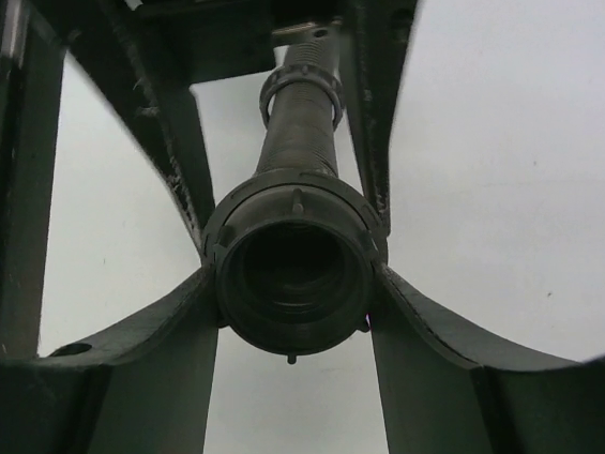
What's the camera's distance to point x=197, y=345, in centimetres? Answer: Looks like 10.9 centimetres.
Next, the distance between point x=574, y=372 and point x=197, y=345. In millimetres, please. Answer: roughly 87 millimetres
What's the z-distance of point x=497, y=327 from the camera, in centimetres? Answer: Estimated at 40.6 centimetres.
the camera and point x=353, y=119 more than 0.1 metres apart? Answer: yep
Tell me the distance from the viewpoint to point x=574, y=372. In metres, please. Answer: Roughly 0.043 metres.
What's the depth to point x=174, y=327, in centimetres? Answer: 8.9 centimetres or so.
